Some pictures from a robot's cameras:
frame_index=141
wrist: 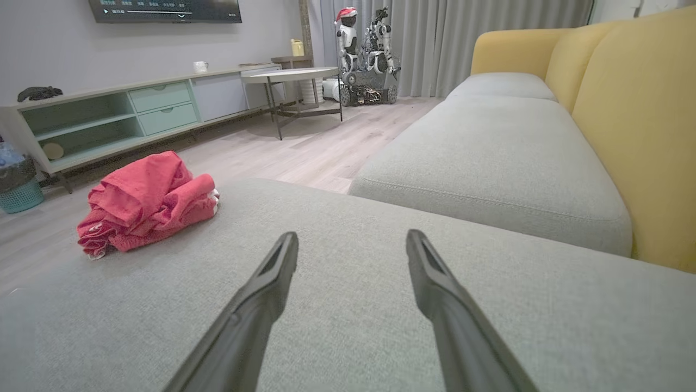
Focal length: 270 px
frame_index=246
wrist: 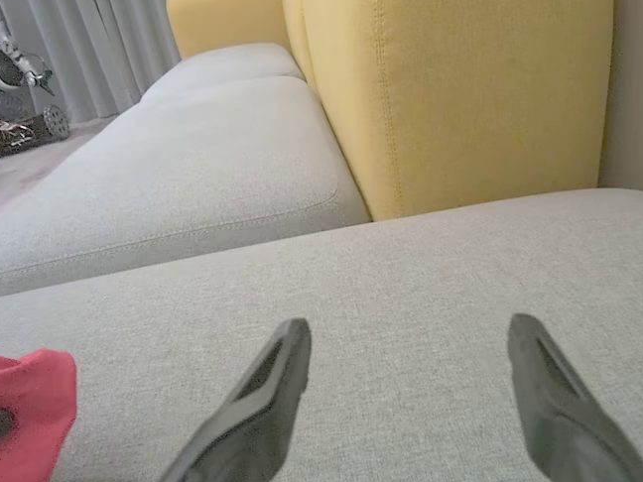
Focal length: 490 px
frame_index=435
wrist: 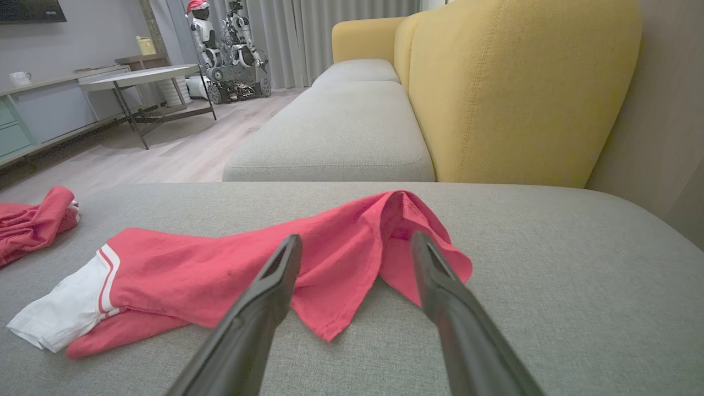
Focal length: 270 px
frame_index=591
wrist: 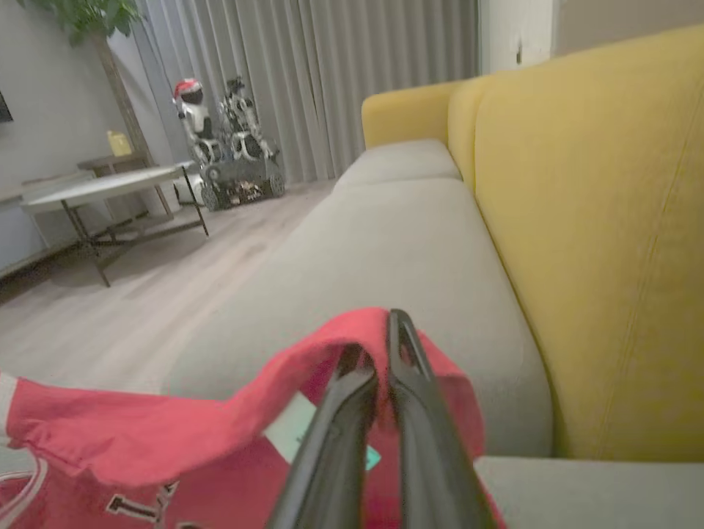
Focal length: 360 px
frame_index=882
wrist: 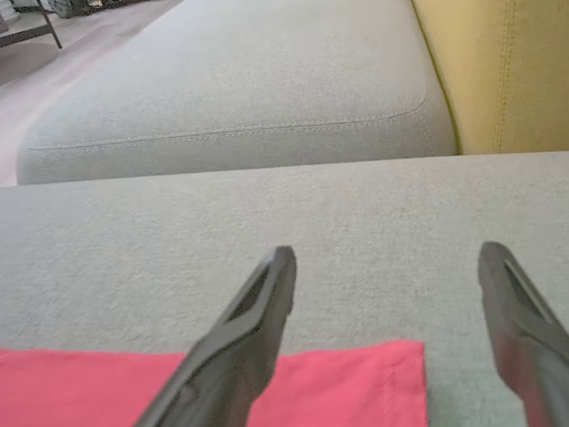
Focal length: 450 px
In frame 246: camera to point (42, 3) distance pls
3.5 m
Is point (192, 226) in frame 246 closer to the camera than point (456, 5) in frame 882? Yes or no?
no
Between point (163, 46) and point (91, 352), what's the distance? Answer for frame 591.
3.3 m
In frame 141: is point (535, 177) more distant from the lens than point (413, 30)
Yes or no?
no
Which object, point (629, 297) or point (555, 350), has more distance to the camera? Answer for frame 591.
point (555, 350)
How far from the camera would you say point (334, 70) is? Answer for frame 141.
2.2 m
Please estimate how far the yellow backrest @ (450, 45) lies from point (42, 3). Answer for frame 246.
3.8 m
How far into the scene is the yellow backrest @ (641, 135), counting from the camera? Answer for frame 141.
0.5 m
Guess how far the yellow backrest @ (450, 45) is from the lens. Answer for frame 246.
0.5 m
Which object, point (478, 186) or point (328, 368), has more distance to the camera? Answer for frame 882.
point (478, 186)
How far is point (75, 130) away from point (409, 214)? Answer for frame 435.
2.8 m
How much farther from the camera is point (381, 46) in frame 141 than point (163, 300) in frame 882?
2.8 m
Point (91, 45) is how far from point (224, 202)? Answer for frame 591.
1.6 m
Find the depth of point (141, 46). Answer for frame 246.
3.7 m
